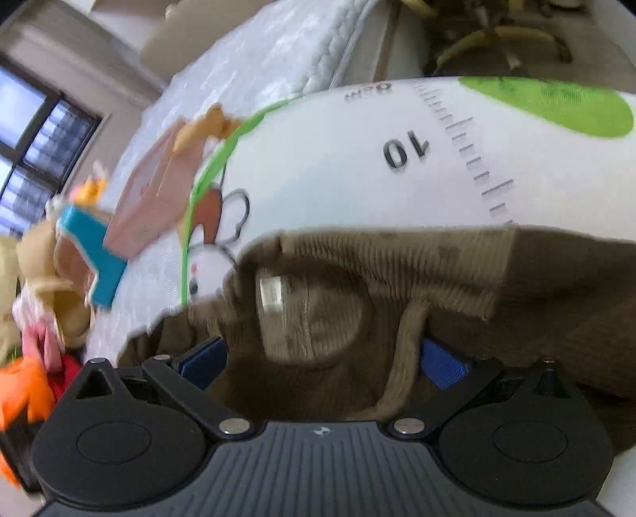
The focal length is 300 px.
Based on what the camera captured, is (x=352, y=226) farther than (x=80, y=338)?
No

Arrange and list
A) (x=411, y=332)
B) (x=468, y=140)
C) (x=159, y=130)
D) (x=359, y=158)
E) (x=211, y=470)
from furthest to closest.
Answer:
(x=159, y=130), (x=359, y=158), (x=468, y=140), (x=411, y=332), (x=211, y=470)

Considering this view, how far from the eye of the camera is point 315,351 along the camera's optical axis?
144mm

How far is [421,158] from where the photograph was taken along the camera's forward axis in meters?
0.159

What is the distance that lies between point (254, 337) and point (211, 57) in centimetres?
146.6

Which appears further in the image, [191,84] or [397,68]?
[191,84]

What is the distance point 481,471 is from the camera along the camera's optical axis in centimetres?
4.0

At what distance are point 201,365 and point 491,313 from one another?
114mm

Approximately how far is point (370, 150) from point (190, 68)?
1.665 m

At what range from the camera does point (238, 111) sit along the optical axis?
0.450 meters

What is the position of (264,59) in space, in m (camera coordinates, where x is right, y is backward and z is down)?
(-0.138, -0.537, -0.478)

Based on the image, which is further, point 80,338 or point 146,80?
point 146,80

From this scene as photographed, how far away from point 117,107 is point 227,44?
56.83 inches

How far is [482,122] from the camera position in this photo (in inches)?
5.97

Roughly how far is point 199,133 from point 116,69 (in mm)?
2293

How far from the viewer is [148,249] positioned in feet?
1.423

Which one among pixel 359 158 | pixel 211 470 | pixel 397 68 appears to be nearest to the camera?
pixel 211 470

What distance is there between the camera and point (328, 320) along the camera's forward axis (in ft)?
0.474

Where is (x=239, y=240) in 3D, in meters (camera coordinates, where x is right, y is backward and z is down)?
(-0.068, -0.229, -0.024)

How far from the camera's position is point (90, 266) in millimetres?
427

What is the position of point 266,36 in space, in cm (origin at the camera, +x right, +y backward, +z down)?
(-17.1, -65.6, -68.5)

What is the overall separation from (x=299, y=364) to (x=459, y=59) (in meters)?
1.126

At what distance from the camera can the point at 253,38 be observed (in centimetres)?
74.8
